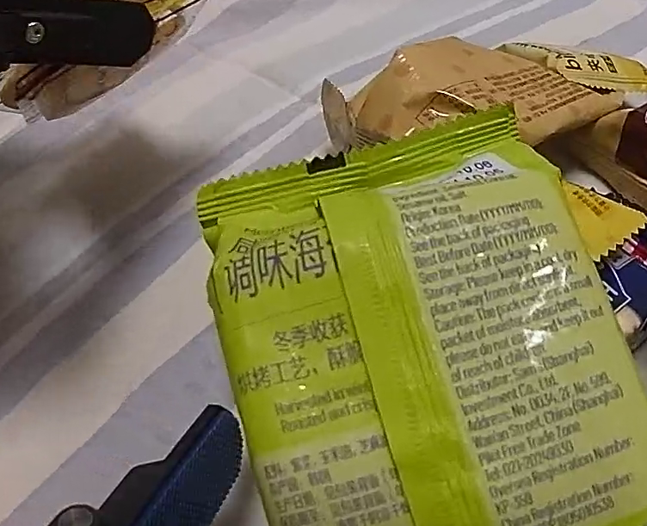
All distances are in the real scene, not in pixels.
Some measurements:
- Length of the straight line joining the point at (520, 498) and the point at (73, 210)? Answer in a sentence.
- Measured in 3D, the distance from the point at (520, 498) to the point at (73, 210) is 20.9 centimeters.
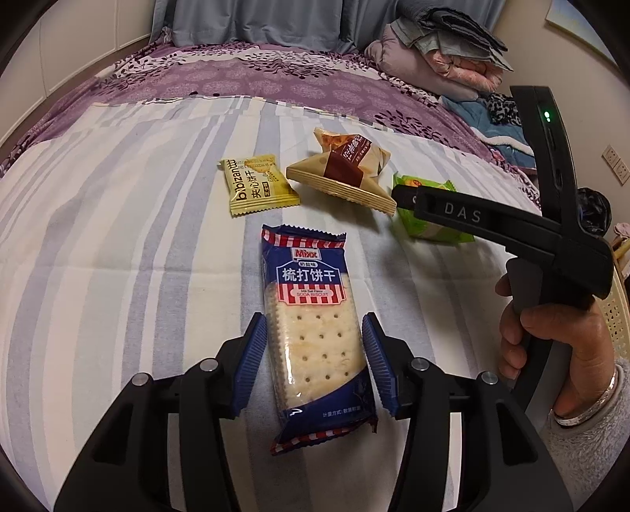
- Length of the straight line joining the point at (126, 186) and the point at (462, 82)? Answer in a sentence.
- Measured in 3D, the distance from the point at (126, 186) to the point at (462, 82) is 133.2 centimeters.
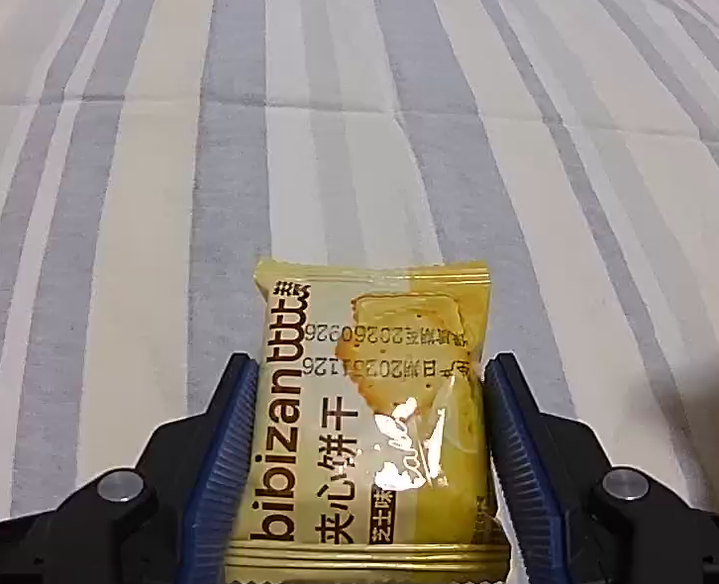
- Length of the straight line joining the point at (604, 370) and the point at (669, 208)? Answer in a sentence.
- Measured in 3D, the distance from the point at (604, 370) to the point at (669, 208) is 9.7 centimeters.
